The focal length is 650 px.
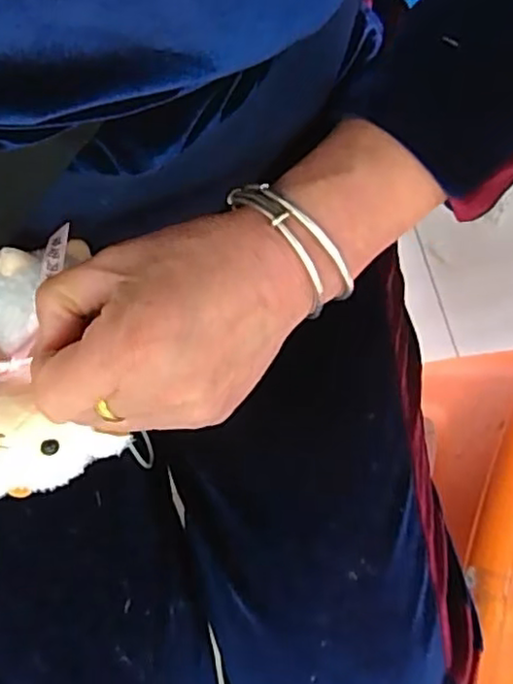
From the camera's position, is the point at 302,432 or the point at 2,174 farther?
the point at 302,432

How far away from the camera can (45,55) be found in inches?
9.22

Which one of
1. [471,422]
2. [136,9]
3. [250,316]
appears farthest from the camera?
[471,422]

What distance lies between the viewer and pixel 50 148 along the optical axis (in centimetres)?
28.5

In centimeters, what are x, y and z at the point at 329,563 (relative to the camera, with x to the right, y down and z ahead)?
(3.2, 10.0, 30.1)

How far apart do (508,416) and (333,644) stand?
0.835ft

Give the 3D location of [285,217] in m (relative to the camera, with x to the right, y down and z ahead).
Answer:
(0.011, -0.051, 0.265)

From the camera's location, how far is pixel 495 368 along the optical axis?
20.77 inches

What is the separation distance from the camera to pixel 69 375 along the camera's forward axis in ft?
0.758

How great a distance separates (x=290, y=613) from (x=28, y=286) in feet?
0.616

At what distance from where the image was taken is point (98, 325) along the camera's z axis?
0.235 meters

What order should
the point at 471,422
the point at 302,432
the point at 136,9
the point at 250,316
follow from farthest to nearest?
the point at 471,422, the point at 302,432, the point at 250,316, the point at 136,9

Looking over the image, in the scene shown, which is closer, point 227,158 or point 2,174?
point 2,174

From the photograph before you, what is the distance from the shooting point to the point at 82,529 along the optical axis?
0.995 ft

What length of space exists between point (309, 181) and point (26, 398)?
0.488 ft

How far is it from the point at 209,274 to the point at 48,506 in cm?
14.1

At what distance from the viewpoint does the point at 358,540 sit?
0.304 m

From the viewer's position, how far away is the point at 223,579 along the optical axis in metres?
0.329

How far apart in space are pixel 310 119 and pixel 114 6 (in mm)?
170

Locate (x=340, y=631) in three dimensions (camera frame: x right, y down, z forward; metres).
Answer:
(0.035, 0.125, 0.291)

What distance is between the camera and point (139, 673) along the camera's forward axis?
0.287 metres

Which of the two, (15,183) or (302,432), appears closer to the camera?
(15,183)

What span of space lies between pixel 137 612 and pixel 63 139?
8.69 inches
